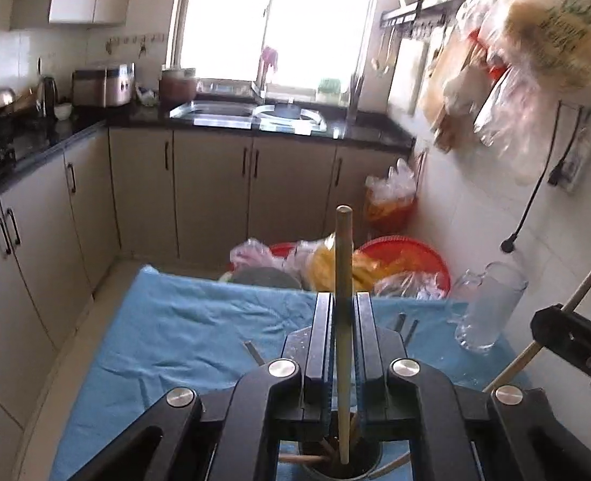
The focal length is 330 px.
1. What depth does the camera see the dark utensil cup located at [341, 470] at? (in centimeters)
26.5 centimeters.
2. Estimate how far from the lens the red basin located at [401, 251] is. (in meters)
1.010 meters.
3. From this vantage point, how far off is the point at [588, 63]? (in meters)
0.324 meters.
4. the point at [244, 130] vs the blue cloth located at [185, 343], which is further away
The point at [244, 130].
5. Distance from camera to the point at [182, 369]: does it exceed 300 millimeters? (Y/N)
Y.
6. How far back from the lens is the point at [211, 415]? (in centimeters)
7.4 centimeters.
